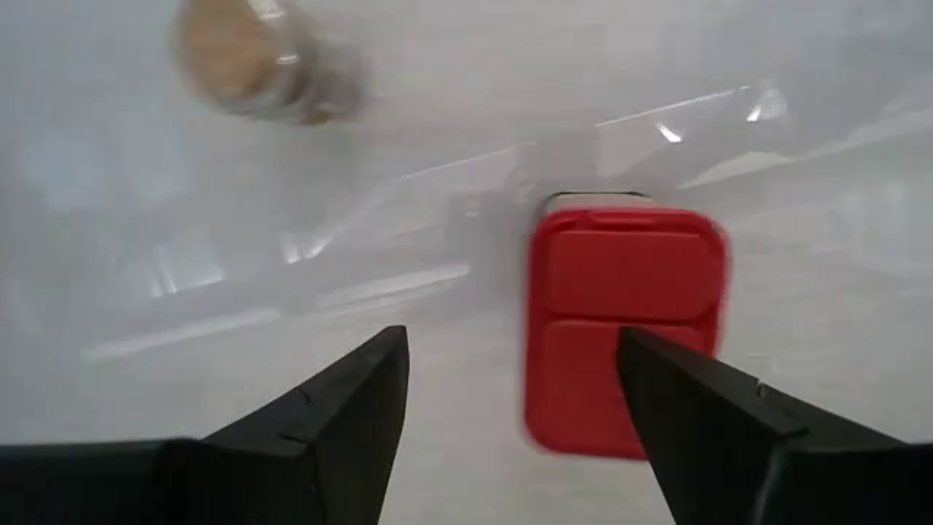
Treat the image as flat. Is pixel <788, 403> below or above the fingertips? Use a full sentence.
Pixel <788, 403> appears below the fingertips in the image.

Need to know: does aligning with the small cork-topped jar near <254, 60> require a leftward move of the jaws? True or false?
true

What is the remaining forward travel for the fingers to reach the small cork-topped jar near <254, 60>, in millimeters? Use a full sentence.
The gripper's remaining advance to be level with the small cork-topped jar near <254, 60> is 62 mm.

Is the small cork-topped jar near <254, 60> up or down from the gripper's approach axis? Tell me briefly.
The gripper should go up.

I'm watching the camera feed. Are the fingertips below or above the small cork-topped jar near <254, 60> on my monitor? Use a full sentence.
In the 2D image, the fingertips are below the small cork-topped jar near <254, 60>.

